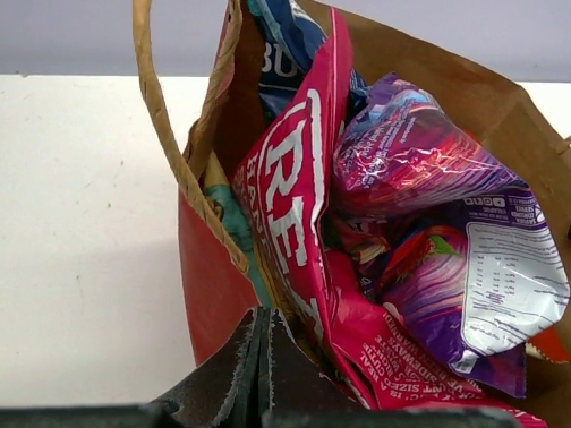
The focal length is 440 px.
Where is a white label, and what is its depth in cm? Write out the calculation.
Position in the image: (518, 289)
Endpoints: (514, 346), (519, 228)
Apparent span = √((519 - 514)² + (346 - 228)²) = 118 px
Real span ≈ 4.1 cm
Depth = focal length · real span / apparent span = 440 · 4.1 / 118 = 15.3 cm
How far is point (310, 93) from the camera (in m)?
0.15
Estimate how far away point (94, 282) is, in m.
0.42
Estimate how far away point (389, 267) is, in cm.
17.8
